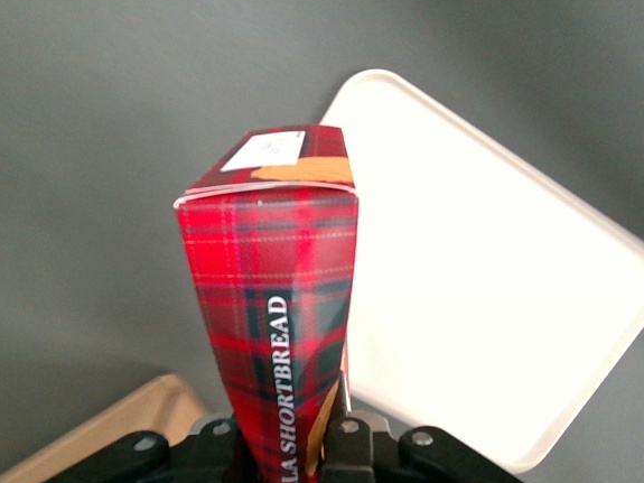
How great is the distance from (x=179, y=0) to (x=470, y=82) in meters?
0.249

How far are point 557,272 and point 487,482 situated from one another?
377 mm

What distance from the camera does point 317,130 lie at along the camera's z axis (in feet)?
0.428

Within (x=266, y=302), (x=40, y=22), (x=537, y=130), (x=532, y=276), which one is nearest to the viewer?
(x=266, y=302)

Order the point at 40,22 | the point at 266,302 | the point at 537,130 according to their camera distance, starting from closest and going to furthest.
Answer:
the point at 266,302
the point at 40,22
the point at 537,130

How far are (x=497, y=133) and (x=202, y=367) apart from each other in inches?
13.54

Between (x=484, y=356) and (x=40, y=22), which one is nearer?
(x=40, y=22)

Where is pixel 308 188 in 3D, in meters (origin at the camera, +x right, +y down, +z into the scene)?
(-0.003, -0.010, 0.084)

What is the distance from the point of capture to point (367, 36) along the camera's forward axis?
14.27 inches

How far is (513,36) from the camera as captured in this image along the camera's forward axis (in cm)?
37.1

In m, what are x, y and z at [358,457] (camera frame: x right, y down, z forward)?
(0.009, 0.050, 0.100)

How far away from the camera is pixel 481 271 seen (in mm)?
408

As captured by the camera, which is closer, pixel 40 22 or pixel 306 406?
pixel 306 406

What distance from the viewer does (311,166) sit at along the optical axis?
96 mm

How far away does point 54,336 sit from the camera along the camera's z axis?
0.388m

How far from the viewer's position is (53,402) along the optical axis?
399 millimetres

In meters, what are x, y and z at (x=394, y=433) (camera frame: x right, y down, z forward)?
(0.074, 0.193, 0.433)

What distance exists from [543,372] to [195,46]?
445 millimetres

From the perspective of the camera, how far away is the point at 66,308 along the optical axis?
0.385 metres

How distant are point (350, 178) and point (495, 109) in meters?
0.342

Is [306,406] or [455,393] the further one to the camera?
[455,393]

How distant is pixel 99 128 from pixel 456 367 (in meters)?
0.390

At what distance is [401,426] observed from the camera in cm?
43.3
